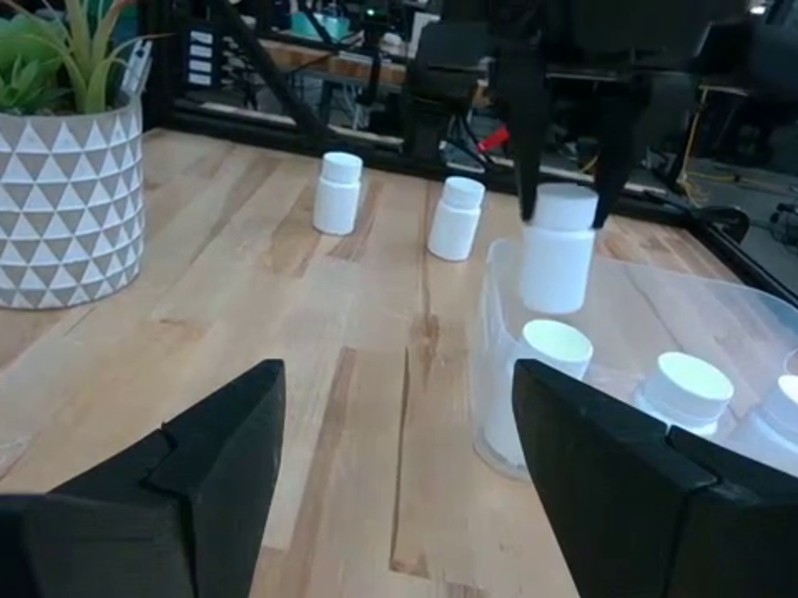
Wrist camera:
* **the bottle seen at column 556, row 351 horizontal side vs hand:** Right
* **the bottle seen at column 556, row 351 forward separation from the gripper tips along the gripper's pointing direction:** 13.4 cm
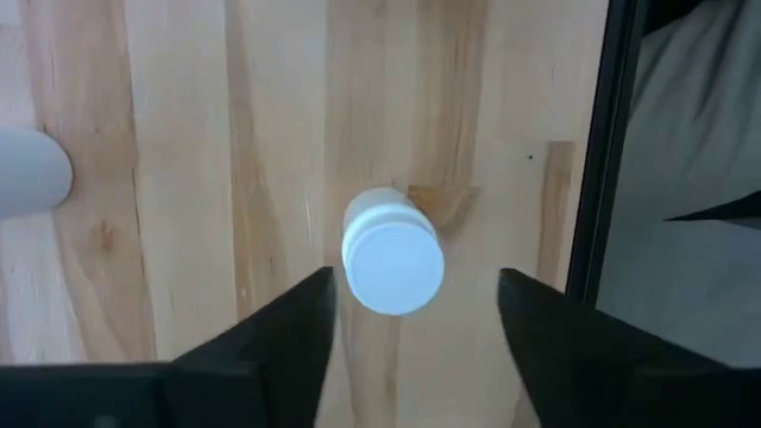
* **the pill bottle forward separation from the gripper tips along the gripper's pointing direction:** 2.6 cm
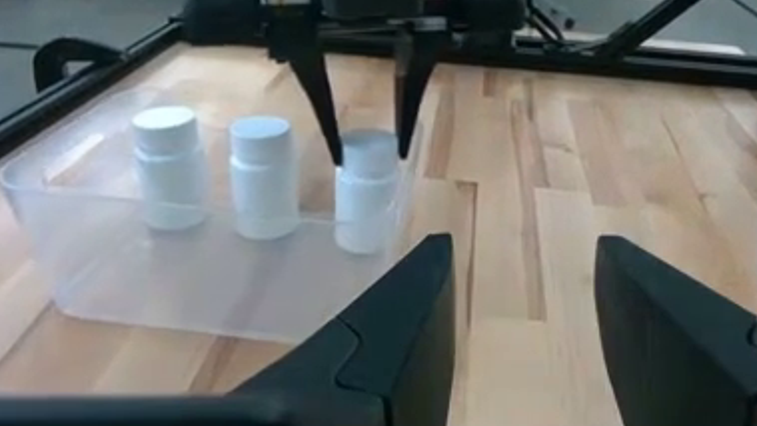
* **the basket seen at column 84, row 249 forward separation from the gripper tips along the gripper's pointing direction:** 18.1 cm
